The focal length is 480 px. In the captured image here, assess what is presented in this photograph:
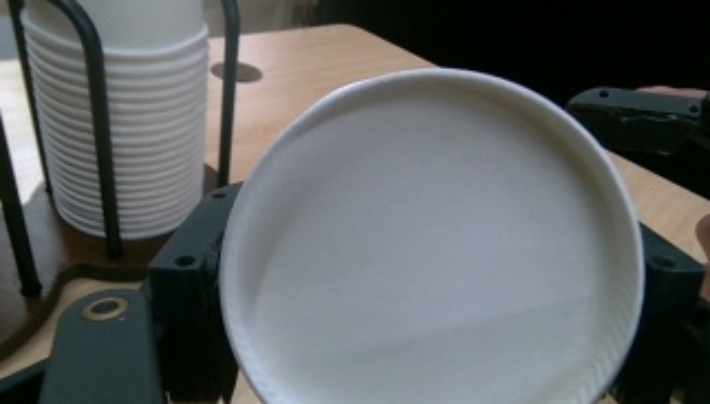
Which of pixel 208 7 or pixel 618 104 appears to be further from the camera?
pixel 208 7

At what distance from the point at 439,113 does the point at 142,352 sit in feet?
0.181

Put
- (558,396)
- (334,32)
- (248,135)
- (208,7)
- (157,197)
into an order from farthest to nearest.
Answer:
(208,7)
(334,32)
(248,135)
(157,197)
(558,396)

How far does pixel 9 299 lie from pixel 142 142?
87 mm

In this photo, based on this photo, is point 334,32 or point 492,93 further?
point 334,32

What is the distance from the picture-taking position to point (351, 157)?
0.077 m

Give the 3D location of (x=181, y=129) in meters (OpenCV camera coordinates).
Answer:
(-0.082, -0.034, 0.225)

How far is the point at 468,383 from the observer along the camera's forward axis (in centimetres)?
7.6

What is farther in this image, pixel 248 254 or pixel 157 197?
pixel 157 197

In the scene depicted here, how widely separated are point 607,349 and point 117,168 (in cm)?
20.6

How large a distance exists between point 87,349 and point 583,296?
0.241 ft

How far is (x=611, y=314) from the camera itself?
0.075 m

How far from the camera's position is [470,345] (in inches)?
3.03

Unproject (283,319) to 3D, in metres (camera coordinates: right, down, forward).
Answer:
(-0.012, 0.019, 0.079)

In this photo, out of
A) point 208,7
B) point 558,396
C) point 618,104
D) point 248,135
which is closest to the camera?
point 558,396

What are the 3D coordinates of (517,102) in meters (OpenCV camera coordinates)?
(0.025, -0.015, 0.074)

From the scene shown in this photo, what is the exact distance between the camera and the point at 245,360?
0.248ft

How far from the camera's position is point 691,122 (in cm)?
15.8

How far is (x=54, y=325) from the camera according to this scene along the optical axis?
208mm

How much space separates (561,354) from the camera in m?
0.076

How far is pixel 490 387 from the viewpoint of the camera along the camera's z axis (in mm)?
76

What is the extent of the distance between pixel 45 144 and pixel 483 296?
0.760ft

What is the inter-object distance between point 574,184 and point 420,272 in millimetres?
28
